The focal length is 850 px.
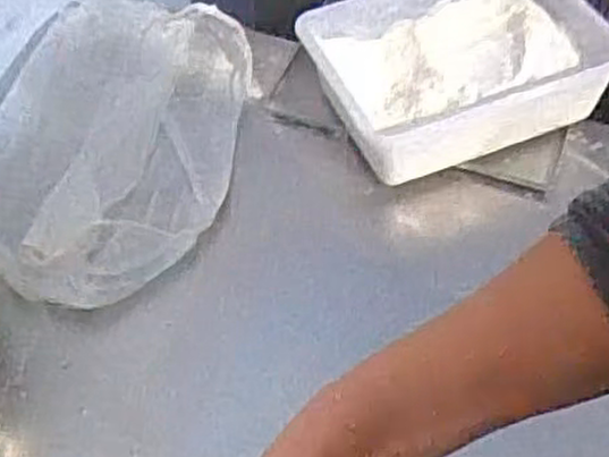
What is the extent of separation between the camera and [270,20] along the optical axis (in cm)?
127.8

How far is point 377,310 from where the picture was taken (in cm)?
94.2

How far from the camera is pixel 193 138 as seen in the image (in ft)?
3.353

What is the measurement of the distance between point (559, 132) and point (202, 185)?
16.41 inches

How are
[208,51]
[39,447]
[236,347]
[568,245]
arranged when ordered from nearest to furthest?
[568,245]
[39,447]
[236,347]
[208,51]

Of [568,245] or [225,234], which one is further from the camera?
[225,234]

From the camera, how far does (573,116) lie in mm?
961

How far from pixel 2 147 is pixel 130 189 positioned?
0.143 meters

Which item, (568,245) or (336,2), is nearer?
(568,245)

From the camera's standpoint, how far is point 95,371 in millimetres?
854

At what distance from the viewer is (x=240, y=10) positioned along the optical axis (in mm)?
1261

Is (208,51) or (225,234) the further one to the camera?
(208,51)

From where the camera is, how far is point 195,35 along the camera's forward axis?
1.049 metres

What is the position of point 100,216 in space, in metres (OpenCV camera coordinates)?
(-0.222, -0.014, 0.922)

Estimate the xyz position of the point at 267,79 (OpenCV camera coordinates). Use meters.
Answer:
(-0.046, -0.181, 1.029)

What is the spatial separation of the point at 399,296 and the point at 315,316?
0.320 feet

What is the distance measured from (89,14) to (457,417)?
2.418ft

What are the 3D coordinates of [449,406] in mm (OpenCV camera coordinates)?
(76, 94, 450)

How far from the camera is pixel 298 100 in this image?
102.4 centimetres

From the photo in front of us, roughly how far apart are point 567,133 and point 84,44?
0.570 meters

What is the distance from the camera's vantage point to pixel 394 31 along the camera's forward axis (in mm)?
1023

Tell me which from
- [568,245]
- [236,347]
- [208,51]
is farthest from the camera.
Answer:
[208,51]

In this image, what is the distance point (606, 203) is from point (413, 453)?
16.7 cm
